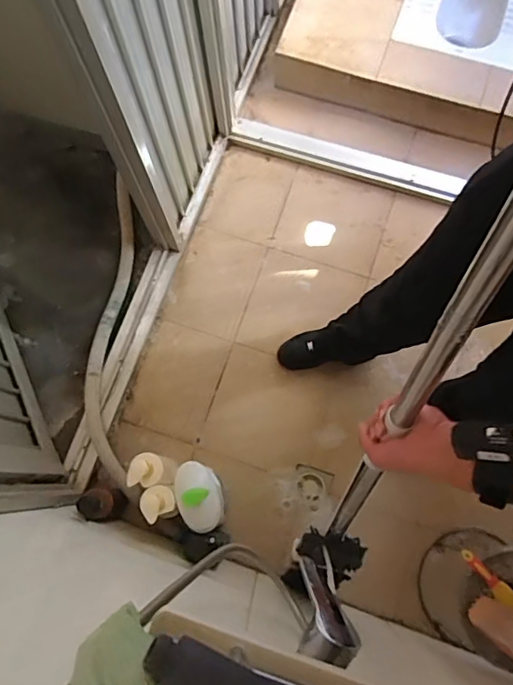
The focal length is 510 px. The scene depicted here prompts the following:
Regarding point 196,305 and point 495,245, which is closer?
point 495,245

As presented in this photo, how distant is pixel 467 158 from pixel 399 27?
43.9 cm

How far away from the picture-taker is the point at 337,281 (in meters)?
1.450

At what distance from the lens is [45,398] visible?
4.436 feet

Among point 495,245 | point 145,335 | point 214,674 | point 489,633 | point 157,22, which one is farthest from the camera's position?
point 145,335

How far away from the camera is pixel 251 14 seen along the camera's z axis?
5.047 ft

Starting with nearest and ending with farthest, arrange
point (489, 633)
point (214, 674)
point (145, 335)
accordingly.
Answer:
1. point (214, 674)
2. point (489, 633)
3. point (145, 335)

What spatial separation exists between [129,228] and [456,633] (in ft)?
4.267

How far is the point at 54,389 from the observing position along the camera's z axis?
136.5 centimetres

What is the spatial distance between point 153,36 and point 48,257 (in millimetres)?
641

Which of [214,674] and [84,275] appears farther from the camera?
[84,275]

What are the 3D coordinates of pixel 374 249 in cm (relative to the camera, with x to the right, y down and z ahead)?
(33.8, -26.4, 147.1)

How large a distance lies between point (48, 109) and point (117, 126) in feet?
1.766

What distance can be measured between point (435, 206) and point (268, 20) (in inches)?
30.64

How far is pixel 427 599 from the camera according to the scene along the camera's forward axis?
1214 millimetres

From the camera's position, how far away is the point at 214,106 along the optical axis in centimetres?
150.9

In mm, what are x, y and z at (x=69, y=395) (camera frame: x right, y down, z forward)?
(-495, 142, 1358)

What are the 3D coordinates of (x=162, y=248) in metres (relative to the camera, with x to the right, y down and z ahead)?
(-0.264, -0.263, 1.449)

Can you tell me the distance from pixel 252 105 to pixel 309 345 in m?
0.797

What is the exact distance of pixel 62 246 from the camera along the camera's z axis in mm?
1485

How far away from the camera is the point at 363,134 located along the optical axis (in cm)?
156.1

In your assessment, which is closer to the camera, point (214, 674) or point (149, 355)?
point (214, 674)

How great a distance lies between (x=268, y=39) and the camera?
1.617 m
